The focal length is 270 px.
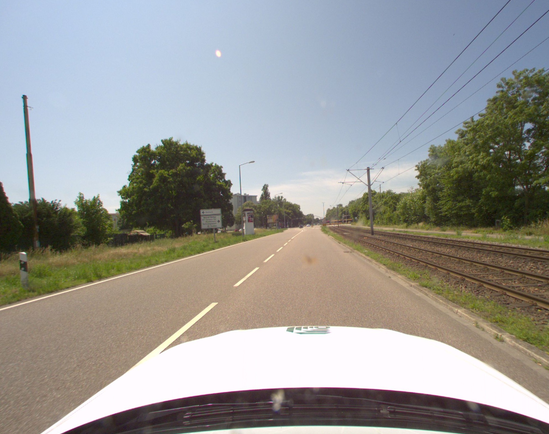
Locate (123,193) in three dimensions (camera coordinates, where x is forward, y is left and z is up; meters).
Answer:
(39.75, 20.52, 3.09)

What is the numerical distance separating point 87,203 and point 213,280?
909 inches

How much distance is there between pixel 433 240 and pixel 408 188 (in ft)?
105

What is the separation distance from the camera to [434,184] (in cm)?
3184

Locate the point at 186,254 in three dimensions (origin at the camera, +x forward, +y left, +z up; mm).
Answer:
(15111, 4638, -2034)

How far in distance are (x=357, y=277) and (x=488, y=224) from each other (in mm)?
25376

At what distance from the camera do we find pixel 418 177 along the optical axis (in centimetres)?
3359

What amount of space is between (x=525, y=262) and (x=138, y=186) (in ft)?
149

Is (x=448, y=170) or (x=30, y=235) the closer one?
(x=30, y=235)

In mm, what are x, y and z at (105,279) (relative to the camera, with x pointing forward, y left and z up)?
(9025, 5211, -1931)

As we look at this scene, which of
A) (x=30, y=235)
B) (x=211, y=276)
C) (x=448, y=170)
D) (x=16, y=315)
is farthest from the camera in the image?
(x=448, y=170)

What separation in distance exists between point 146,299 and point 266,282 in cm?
276

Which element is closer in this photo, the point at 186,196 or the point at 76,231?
the point at 76,231

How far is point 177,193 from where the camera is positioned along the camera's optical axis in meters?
43.7

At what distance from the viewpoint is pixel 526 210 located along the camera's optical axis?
65.6 feet

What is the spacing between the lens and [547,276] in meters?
5.44

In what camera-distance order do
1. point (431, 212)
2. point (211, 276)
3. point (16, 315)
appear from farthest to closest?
point (431, 212) → point (211, 276) → point (16, 315)

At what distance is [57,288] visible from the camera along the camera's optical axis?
765cm

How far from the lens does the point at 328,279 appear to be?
24.0 ft

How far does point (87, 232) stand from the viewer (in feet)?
84.2

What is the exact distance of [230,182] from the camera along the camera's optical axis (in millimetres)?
50092

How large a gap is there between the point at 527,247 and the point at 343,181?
19.5 metres
